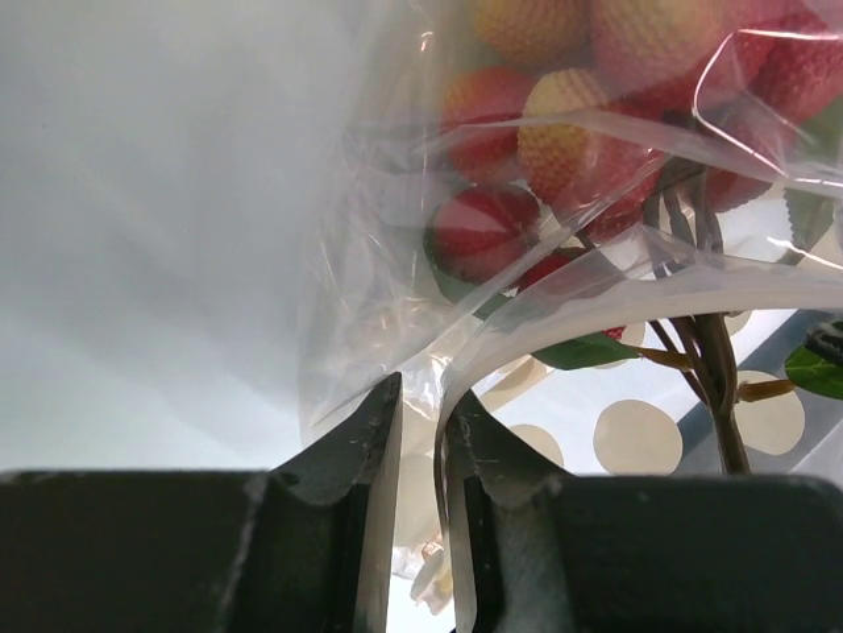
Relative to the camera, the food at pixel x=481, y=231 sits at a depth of 0.16 m.
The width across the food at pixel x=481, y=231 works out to 0.04 m.
